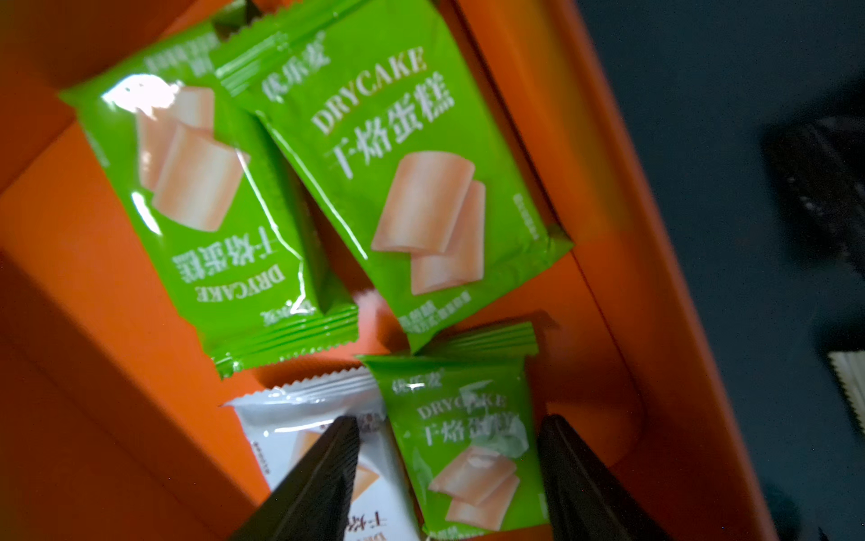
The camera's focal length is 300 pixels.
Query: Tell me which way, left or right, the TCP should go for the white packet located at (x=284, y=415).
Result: Left, no doubt.
